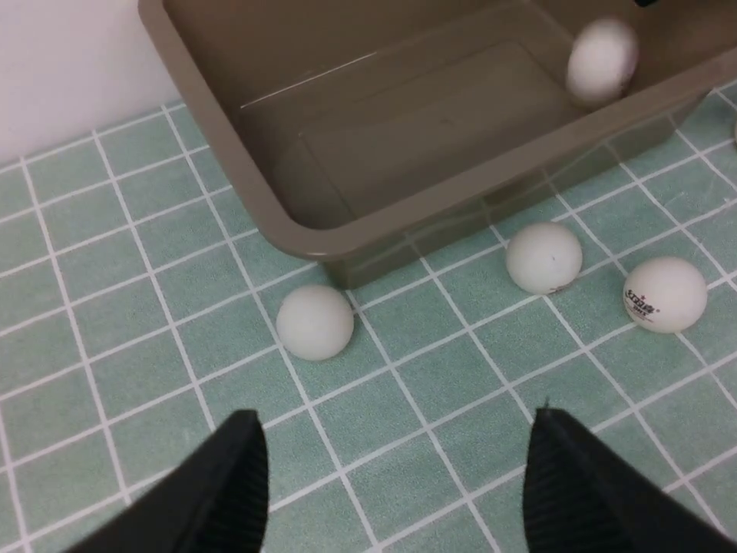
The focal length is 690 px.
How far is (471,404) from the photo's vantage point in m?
0.349

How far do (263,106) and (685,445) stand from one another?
327 millimetres

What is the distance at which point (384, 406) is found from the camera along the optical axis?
0.350 m

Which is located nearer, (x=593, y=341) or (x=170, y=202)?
(x=593, y=341)

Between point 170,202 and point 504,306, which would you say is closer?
point 504,306

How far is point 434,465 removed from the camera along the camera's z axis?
33.3 cm

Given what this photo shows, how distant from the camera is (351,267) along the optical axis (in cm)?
35.2

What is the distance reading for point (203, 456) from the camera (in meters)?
0.096

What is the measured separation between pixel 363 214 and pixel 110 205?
0.157 m

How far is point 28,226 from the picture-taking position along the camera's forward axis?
42.3 cm

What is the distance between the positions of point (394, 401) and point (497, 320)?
73 millimetres

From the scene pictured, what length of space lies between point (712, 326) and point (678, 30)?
0.181 m

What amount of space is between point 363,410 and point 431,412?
34 millimetres

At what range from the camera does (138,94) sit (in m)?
0.465

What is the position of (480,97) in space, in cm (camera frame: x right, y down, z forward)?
(7.5, -12.0, 46.6)

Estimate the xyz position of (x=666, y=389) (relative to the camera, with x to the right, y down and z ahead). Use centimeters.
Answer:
(15.1, 5.7, 35.0)

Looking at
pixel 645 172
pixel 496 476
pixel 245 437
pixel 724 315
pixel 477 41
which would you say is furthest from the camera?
pixel 477 41

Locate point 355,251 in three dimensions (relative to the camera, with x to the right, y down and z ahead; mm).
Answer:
(-6, -11, 299)

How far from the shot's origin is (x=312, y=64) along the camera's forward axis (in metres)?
0.473

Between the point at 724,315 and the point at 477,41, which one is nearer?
the point at 724,315

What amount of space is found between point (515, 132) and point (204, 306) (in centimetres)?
22.4

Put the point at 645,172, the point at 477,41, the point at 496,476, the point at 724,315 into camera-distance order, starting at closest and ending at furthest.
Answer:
the point at 496,476, the point at 724,315, the point at 645,172, the point at 477,41

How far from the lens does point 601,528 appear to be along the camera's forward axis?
0.273 feet
